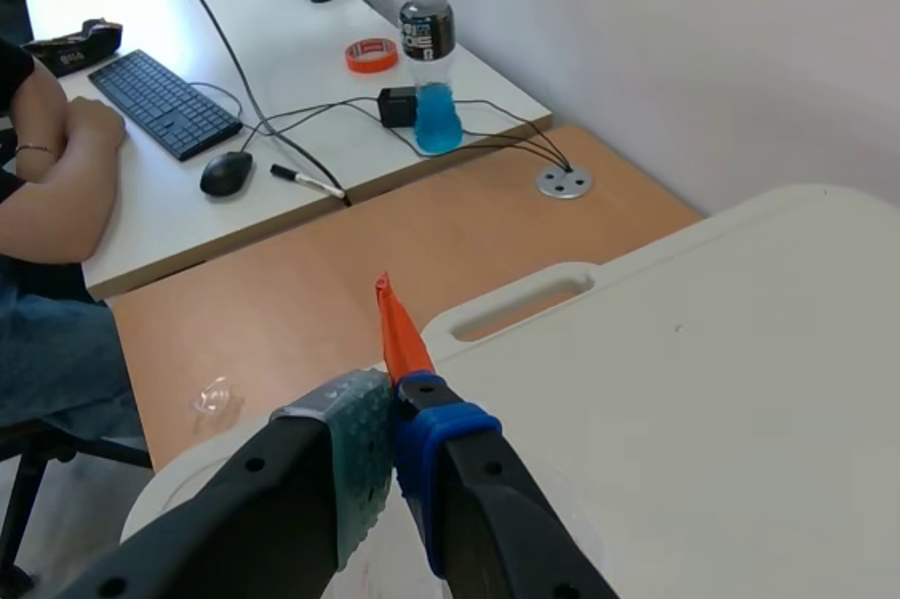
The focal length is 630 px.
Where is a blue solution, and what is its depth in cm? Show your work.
Location: (438, 128)
Edges: (416, 122), (455, 114)
Size in pixels = √((455 - 416)² + (122 - 114)²) = 40 px
Physical size ≈ 5.7 cm
Depth = focal length × physical size / size in pixels = 630 × 5.7 / 40 = 89.8 cm
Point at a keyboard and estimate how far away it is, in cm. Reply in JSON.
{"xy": [144, 88], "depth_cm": 109.0}
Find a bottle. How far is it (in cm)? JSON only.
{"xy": [432, 83], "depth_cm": 86.4}
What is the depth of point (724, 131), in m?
0.71
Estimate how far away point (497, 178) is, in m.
0.87
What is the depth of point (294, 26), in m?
1.22
